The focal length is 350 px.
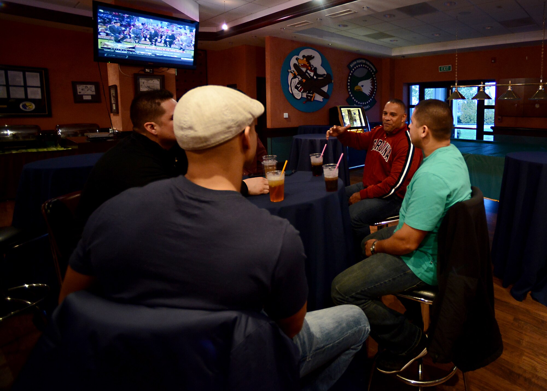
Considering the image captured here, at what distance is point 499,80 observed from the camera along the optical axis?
325 inches

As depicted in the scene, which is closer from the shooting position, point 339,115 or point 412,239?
point 412,239

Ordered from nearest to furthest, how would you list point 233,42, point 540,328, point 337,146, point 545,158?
1. point 540,328
2. point 545,158
3. point 337,146
4. point 233,42

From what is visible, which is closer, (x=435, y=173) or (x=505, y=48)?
(x=435, y=173)

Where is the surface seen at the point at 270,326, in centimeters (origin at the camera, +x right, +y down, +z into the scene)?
(-1, 26, 69)

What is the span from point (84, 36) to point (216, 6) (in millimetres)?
2825

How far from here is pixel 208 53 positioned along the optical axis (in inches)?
327

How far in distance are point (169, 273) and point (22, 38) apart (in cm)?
725

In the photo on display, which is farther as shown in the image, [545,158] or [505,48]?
[505,48]

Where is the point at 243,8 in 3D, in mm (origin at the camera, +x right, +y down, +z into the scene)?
(-503, -3104, 5793)

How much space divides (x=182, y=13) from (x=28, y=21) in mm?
2788

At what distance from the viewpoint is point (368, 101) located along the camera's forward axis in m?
9.62

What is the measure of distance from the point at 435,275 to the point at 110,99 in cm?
538

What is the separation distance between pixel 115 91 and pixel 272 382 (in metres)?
5.33

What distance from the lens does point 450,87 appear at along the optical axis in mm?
9086

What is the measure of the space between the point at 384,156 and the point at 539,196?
104 cm

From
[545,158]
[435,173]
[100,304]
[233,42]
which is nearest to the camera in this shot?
[100,304]

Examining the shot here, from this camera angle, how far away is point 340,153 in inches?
203

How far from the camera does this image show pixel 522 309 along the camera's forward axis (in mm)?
2271

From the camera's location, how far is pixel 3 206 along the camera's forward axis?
4.91m

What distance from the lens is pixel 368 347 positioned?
1955 millimetres

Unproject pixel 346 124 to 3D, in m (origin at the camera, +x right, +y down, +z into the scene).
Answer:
(1.73, -1.68, 8.20)

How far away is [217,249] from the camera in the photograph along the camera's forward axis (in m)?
0.70
